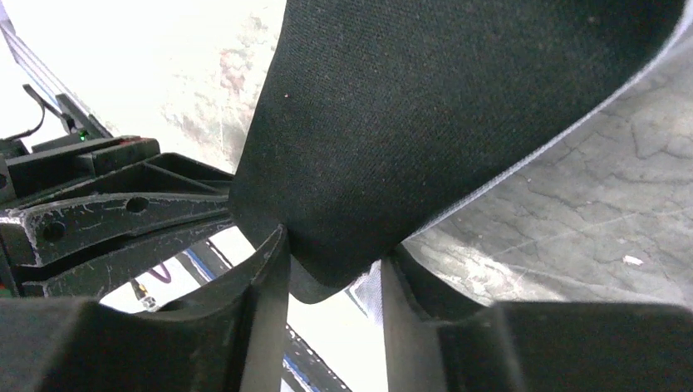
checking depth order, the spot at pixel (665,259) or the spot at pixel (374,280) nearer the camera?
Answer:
The spot at pixel (665,259) is closer.
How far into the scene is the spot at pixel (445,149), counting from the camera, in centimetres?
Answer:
Maybe 10 cm.
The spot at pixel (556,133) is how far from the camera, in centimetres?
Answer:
It's about 8 cm away.
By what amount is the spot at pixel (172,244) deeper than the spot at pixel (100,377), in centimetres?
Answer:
The spot at pixel (172,244) is farther by 14 cm.
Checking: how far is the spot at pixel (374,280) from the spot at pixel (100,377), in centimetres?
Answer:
Roughly 17 cm.
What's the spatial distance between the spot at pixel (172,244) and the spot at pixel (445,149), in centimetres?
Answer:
Looks like 15 cm.
